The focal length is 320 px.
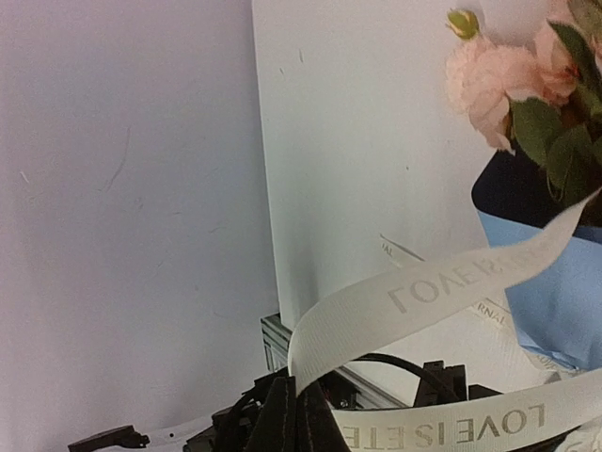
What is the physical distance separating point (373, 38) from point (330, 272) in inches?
13.75

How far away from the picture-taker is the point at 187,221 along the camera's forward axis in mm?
583

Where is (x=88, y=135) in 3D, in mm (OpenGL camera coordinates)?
(-351, 156, -463)

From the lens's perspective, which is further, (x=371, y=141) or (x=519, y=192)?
(x=371, y=141)

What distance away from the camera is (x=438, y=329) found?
34.4 centimetres

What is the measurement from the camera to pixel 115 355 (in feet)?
1.738

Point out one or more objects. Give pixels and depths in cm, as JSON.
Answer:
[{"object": "paper", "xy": [555, 301], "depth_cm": 15.2}, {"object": "pink flowers", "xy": [499, 75], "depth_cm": 15.8}]

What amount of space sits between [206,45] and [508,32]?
1.732 ft

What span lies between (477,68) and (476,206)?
9.2 cm

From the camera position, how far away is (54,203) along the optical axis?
44.5cm

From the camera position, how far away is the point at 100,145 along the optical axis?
47.8 cm

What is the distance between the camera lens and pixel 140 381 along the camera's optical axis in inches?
22.09

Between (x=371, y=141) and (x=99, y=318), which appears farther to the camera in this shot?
(x=99, y=318)

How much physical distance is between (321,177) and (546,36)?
0.378m

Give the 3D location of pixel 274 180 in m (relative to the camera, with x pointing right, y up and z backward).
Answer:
(-0.038, 0.088, -0.612)

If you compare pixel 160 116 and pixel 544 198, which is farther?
pixel 160 116

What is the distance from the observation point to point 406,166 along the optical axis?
34.8cm

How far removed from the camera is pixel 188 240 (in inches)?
23.20
